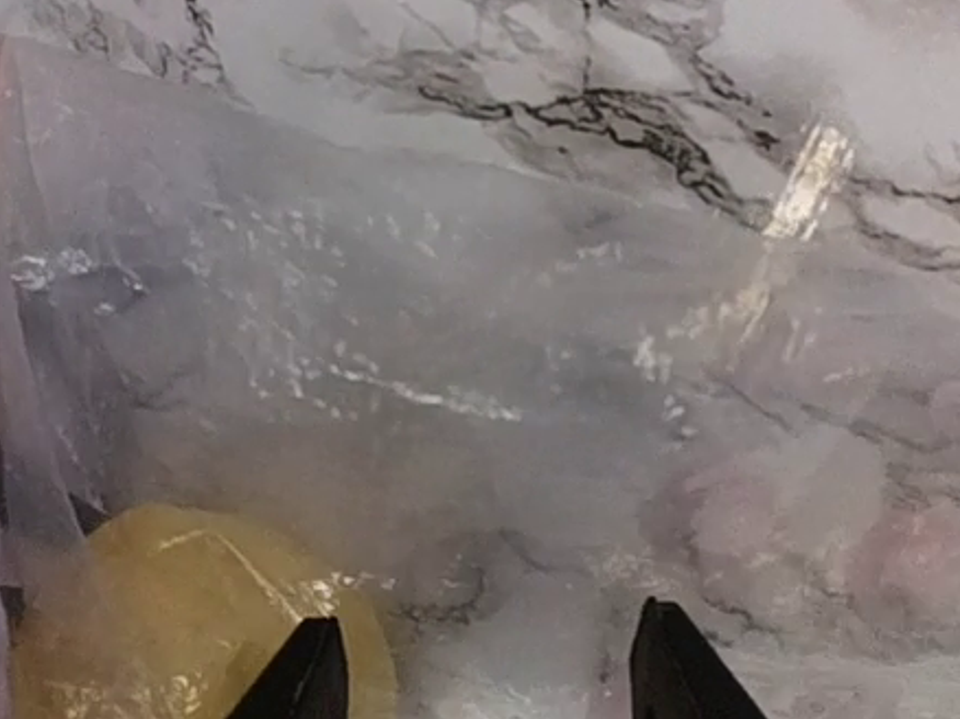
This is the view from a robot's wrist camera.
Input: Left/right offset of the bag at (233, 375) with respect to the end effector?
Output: 54 millimeters left
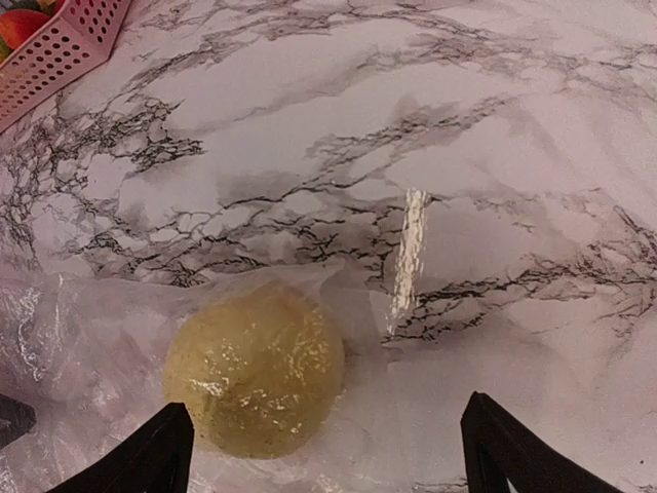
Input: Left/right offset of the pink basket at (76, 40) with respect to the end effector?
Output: 240 millimeters left
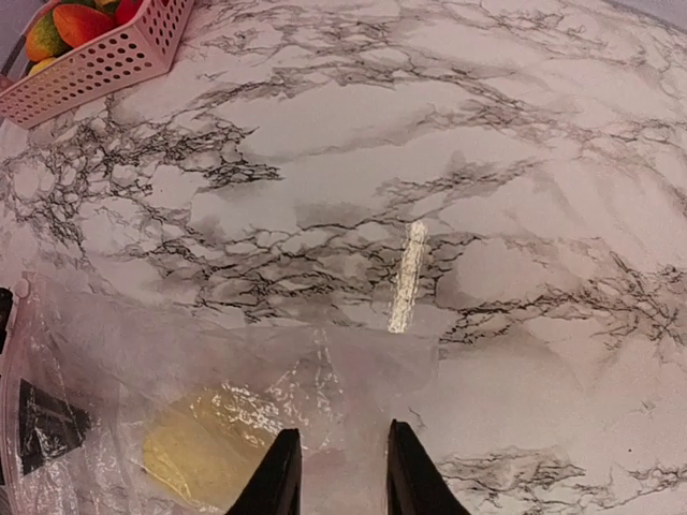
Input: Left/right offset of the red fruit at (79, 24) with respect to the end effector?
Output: 268 millimeters left
